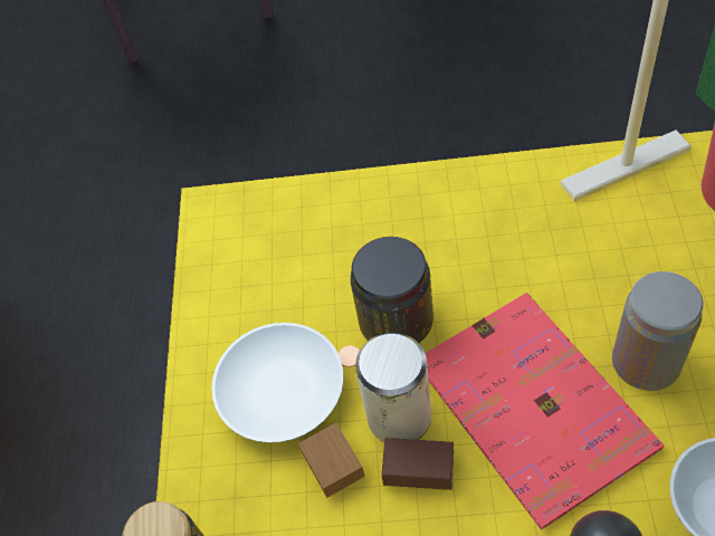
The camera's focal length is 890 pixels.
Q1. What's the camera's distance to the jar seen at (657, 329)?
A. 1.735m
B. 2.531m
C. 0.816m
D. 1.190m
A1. C. 0.816m

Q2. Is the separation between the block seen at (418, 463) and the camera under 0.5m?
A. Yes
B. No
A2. B. No

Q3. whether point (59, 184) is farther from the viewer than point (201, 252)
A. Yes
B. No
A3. A. Yes

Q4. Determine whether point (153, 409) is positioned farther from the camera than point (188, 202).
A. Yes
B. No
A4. A. Yes

